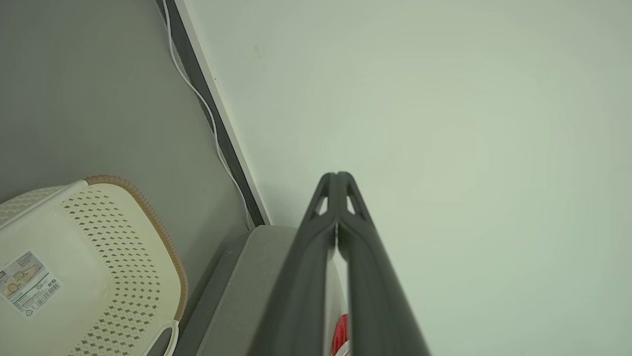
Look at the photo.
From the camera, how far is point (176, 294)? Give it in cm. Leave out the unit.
47.0
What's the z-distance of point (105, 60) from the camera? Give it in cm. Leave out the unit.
47.3
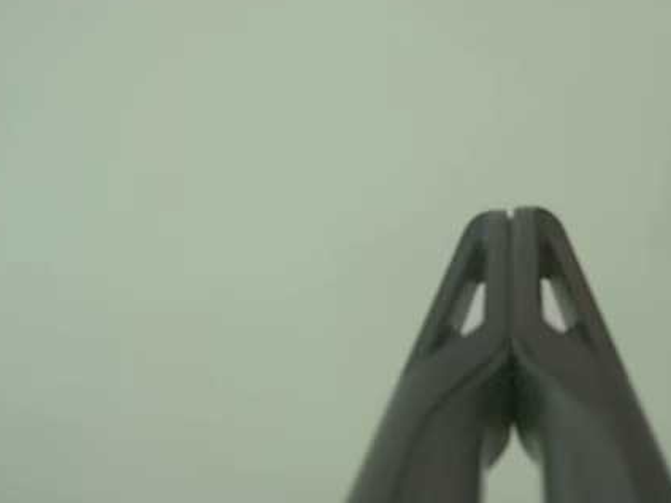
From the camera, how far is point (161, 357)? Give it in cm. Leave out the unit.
84.0
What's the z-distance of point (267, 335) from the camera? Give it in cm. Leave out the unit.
80.8
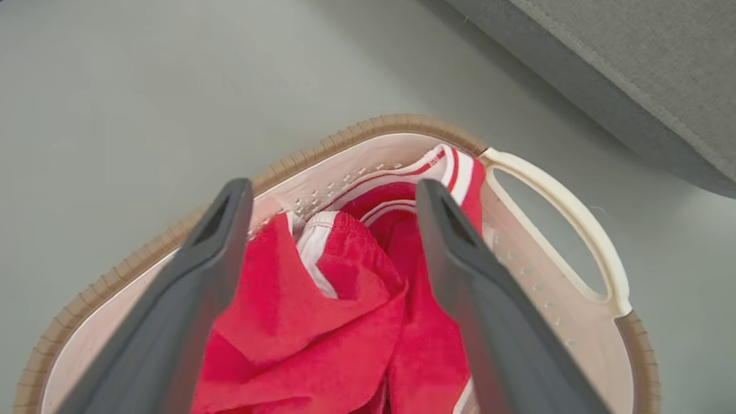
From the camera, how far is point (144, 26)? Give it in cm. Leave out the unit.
36.8
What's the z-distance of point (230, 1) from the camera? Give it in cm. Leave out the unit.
39.7
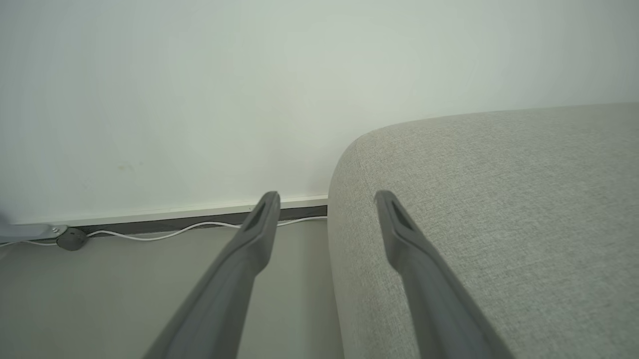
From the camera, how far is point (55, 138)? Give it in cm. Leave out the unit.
48.1
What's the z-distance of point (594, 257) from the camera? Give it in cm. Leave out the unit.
14.8
